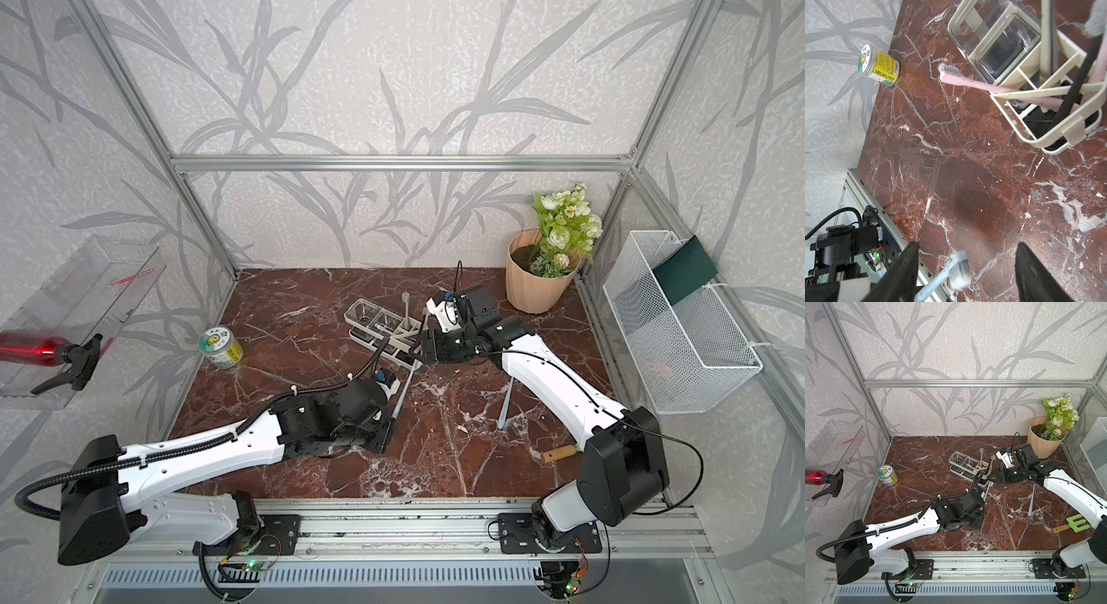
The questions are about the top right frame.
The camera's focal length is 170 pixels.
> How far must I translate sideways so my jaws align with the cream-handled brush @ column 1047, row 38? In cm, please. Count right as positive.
7.0
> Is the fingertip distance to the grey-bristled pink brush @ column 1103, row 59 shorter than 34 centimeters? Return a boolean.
true
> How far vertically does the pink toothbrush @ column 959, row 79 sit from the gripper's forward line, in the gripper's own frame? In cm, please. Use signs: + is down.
-7.3
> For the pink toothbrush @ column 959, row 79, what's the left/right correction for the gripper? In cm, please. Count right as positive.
-0.7
